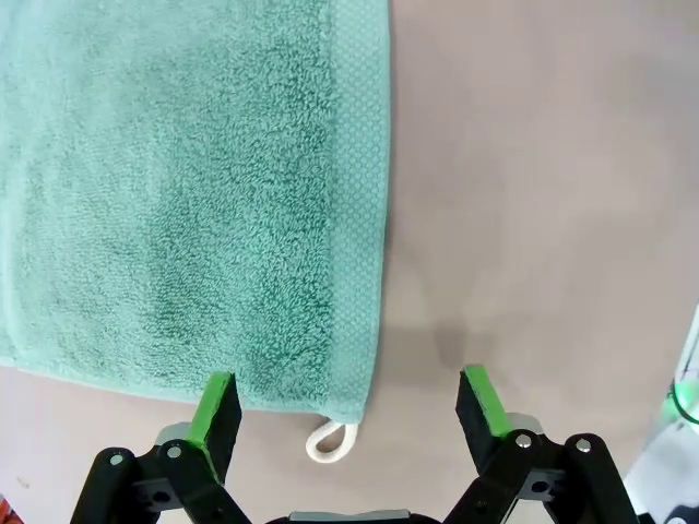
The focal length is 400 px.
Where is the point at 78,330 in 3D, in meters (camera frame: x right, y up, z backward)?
(-0.136, -0.031, -0.165)

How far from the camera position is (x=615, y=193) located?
4.87 inches

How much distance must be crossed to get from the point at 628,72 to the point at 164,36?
172 mm

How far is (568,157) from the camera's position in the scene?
4.79 inches

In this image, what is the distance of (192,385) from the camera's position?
168mm

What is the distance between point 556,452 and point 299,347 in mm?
101

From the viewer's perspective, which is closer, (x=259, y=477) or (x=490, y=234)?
(x=490, y=234)

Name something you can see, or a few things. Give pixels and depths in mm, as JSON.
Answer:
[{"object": "mint green towel", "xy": [185, 197], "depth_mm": 137}]

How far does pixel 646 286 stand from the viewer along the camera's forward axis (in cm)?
13.4

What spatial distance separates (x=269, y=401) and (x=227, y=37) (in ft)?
0.48

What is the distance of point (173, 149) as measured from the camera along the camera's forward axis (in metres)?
0.13

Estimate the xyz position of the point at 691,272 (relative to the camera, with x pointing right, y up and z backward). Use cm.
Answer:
(15.4, -0.2, -13.0)

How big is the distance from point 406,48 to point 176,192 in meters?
0.10

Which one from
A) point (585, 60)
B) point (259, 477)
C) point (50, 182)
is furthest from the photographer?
point (259, 477)

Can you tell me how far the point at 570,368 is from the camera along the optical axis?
149mm

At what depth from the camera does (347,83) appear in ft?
0.40

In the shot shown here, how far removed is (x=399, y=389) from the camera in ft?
0.52
